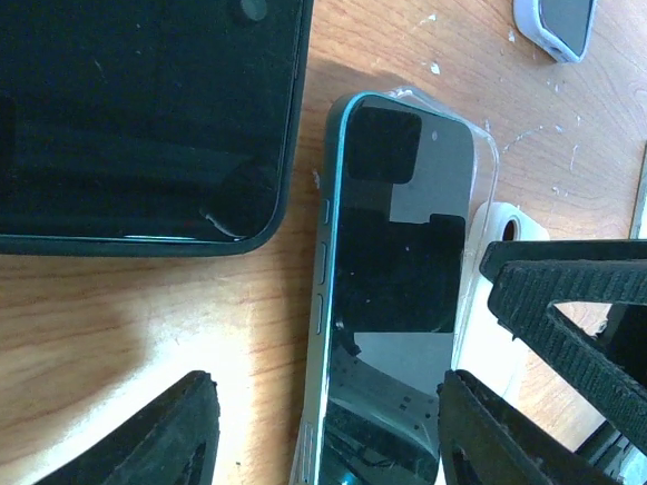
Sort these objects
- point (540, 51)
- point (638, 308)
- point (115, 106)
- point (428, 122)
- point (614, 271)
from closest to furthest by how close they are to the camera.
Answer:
point (115, 106), point (614, 271), point (428, 122), point (638, 308), point (540, 51)

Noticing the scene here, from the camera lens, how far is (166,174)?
90 mm

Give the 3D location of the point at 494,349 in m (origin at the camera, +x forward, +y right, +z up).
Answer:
(0.214, 0.084, -0.053)

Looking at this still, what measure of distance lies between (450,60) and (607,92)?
0.216 meters

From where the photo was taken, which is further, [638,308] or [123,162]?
[638,308]

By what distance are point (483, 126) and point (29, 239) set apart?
0.183 metres

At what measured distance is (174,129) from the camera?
3.52 inches

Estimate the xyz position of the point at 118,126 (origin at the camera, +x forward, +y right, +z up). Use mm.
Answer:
(82, -39, 22)

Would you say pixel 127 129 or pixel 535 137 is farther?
pixel 535 137

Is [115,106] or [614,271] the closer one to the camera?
[115,106]

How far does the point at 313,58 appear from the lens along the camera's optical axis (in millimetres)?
125

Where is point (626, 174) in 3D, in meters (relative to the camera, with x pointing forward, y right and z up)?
(0.383, 0.269, 0.061)

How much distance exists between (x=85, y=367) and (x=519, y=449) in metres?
0.086

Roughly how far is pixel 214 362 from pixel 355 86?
0.307 feet

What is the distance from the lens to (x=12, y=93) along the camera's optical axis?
0.070m

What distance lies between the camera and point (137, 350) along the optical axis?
10.2cm

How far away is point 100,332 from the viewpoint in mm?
95

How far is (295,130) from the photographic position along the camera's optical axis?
0.111m

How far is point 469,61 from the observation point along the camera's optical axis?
0.599 feet

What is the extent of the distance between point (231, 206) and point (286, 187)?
0.054 feet

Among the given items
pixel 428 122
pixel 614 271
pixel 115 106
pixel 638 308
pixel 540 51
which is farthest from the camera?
pixel 540 51

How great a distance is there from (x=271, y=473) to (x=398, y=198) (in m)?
0.095

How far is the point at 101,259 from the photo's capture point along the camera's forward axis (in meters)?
0.094
